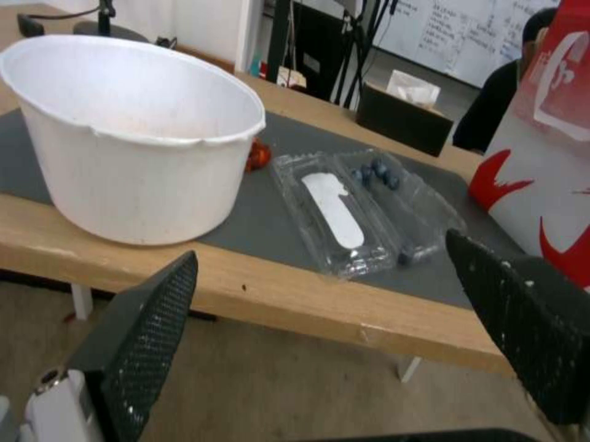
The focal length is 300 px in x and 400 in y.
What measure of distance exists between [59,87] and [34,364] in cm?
102.5

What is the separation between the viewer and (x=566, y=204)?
0.438 metres

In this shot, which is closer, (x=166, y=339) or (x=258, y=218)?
(x=166, y=339)

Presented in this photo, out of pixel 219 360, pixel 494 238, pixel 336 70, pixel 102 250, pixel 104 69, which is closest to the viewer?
pixel 102 250

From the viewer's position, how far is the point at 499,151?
0.562 metres

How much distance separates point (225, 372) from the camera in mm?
1122

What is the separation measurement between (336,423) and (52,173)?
111.4cm

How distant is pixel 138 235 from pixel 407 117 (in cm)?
68.5

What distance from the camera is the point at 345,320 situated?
291 millimetres

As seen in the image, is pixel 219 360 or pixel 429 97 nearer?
pixel 429 97

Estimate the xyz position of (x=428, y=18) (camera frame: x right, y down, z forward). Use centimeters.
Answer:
(114.1, -132.1, 254.6)

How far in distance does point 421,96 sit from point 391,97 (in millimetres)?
97

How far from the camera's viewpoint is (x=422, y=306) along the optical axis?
33.5 cm

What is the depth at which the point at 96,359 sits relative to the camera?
0.068 metres

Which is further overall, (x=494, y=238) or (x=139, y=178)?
(x=494, y=238)

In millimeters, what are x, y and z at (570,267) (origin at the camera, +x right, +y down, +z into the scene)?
(399, 49, 429)

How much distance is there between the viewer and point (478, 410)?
1.335 metres

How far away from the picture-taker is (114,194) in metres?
0.235

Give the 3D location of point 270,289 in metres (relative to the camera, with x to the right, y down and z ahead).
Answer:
(-0.024, 0.048, 0.289)

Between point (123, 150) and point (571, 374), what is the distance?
24.5cm

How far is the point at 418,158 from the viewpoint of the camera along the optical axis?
727mm

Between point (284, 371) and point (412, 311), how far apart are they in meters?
0.962

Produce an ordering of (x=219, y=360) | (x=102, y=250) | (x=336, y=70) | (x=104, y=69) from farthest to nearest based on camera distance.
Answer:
(x=336, y=70) > (x=219, y=360) > (x=104, y=69) > (x=102, y=250)
